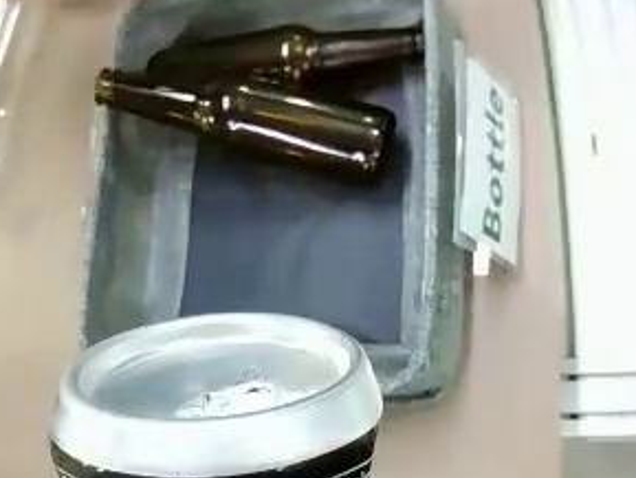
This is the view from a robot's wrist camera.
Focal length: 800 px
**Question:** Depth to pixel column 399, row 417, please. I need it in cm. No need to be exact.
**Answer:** 49 cm

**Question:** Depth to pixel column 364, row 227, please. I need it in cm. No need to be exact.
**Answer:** 53 cm

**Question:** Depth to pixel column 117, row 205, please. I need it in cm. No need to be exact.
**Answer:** 53 cm

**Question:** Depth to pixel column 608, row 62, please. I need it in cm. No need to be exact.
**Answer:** 65 cm

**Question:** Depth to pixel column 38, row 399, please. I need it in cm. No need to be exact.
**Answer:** 58 cm

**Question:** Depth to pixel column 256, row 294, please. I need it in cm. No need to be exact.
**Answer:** 54 cm

